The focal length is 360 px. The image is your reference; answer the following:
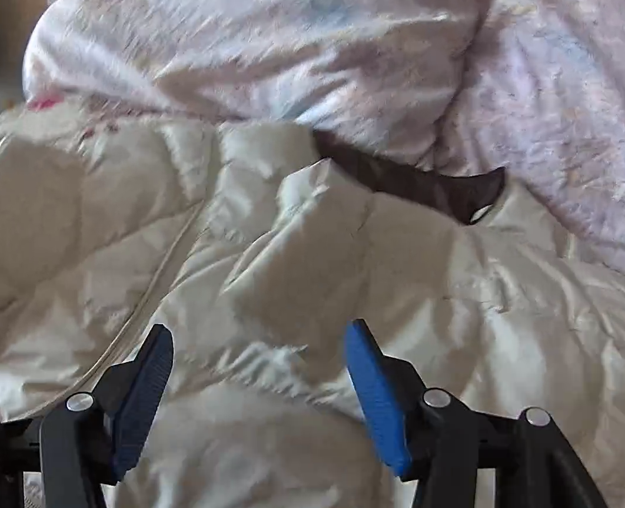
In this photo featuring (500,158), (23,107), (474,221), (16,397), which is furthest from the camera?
(23,107)

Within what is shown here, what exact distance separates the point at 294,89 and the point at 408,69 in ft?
0.382

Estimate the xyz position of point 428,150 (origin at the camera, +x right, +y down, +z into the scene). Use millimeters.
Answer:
(120, -103, 345)

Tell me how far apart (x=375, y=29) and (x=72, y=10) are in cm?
43.6

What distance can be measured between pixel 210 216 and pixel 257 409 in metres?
0.148

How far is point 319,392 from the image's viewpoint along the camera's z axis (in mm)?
173

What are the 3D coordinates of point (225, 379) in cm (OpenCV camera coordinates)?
(-4.0, 6.1, 16.2)

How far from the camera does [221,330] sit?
0.612 feet

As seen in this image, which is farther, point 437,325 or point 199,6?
point 199,6

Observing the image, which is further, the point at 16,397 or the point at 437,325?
the point at 437,325

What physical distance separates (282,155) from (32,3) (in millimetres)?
822

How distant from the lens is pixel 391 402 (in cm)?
8.0

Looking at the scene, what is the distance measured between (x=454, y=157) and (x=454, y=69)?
9.5 centimetres

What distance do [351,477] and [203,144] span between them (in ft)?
0.909

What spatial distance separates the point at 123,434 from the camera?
64 mm

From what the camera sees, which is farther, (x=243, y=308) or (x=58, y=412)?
(x=243, y=308)

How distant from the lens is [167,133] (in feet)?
1.003

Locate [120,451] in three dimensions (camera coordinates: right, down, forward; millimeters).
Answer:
(-38, 42, 59)

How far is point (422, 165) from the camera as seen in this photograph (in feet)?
1.124

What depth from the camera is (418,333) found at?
0.216m

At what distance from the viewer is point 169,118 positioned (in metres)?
0.373

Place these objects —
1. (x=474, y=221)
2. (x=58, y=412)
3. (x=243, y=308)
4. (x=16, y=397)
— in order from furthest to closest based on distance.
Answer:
(x=474, y=221) > (x=243, y=308) > (x=16, y=397) > (x=58, y=412)

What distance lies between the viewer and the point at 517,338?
0.219 meters
